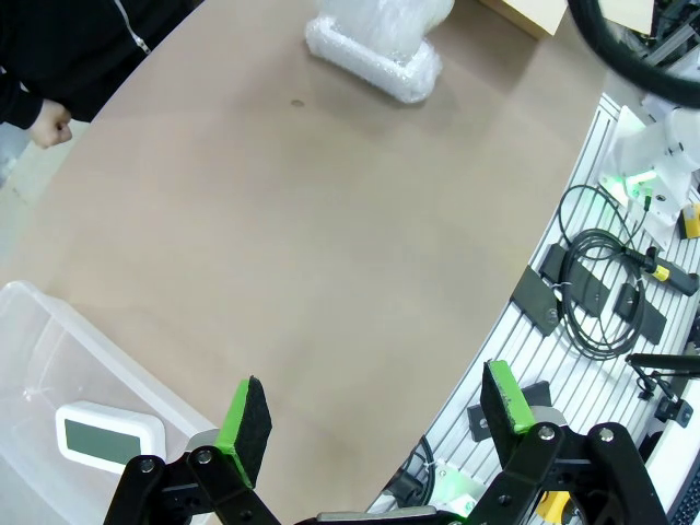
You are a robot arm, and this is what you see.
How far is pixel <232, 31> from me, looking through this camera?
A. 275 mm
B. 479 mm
B
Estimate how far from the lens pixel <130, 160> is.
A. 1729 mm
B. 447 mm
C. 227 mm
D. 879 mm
B
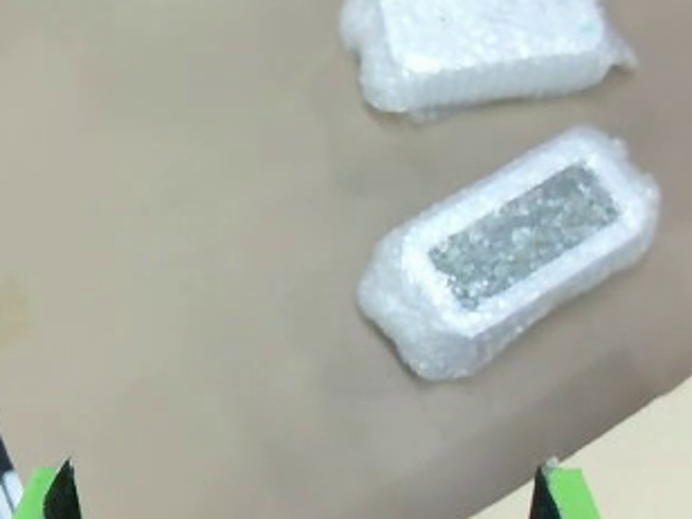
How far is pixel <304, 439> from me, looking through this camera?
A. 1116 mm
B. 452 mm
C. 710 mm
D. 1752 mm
B
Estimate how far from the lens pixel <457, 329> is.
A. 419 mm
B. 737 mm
A
